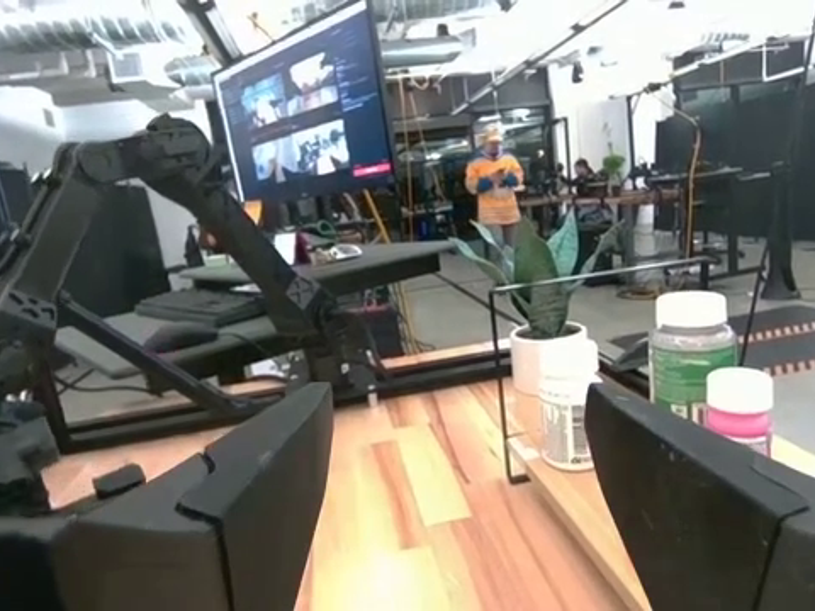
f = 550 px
On which side of the gripper does the pink bottle at (736, 384) appear in the picture, right or left?
right

For the pink bottle at (736, 384), the stationary target, which direction must the small white bottle at (571, 370) be moved horizontally in the image?
right

